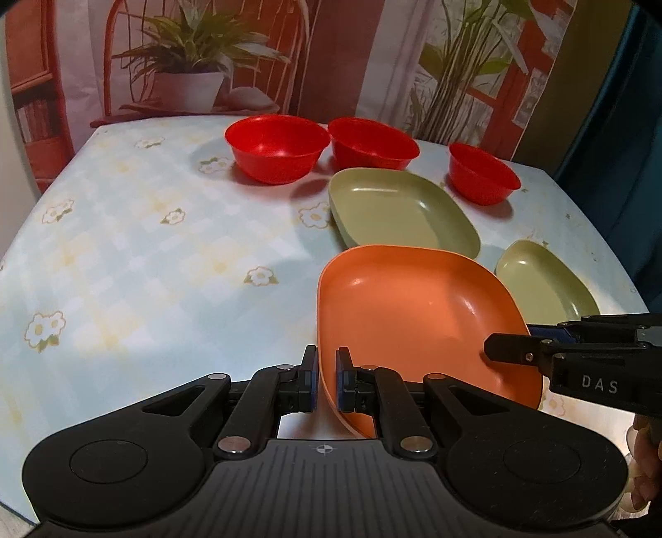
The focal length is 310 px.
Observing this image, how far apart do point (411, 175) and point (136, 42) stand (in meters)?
0.553

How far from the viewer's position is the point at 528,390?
0.148 meters

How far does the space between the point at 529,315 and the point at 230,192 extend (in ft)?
1.152

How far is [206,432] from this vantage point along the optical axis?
0.068 metres

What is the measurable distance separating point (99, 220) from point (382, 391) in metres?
0.332

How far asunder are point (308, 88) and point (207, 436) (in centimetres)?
59.5

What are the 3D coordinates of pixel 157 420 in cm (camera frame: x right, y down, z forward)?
(-4.1, 3.5, 6.1)

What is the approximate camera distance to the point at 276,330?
0.724ft

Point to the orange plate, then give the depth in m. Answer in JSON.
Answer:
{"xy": [418, 314], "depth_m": 0.211}

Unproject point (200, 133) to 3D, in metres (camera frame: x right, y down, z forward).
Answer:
(-0.188, -0.212, 0.405)

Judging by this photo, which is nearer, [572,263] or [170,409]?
[170,409]

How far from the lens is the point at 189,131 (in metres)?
0.408

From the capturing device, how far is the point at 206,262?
254mm

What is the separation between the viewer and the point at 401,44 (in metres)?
0.437

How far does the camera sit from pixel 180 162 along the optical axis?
348 mm

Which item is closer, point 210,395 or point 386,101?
point 210,395

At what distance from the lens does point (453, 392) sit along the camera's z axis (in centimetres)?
8.2

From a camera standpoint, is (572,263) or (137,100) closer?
(572,263)
